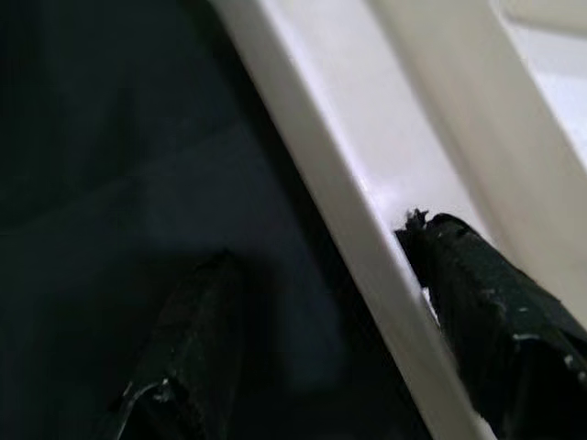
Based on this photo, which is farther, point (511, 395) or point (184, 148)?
point (184, 148)

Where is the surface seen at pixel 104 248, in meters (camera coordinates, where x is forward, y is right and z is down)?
(0.104, -0.053, 0.009)

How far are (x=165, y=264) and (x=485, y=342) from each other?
3.23 inches

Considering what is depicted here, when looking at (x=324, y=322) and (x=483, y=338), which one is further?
(x=324, y=322)

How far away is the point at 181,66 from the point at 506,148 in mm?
116

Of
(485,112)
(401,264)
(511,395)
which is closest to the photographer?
(511,395)

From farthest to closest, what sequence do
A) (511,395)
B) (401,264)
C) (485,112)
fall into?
(485,112) → (401,264) → (511,395)

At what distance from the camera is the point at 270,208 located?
0.381ft

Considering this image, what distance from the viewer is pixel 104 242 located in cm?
10.5

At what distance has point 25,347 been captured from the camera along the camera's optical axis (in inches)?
3.60

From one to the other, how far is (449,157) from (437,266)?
3.28 inches

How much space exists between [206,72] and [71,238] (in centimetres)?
6.7

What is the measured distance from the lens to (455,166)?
0.148m

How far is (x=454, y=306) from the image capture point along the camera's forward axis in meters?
0.073

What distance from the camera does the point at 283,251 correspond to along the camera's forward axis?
0.114 metres

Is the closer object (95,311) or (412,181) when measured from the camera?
(95,311)

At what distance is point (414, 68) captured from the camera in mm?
161

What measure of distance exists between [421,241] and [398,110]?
87 millimetres

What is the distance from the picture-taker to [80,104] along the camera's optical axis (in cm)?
11.4

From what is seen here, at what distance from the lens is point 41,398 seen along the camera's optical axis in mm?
89

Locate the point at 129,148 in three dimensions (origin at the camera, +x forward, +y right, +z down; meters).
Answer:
(0.113, -0.050, -0.021)

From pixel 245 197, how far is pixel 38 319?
6.3 centimetres

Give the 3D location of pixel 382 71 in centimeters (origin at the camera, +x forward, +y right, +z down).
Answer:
(16.0, 3.8, -6.2)
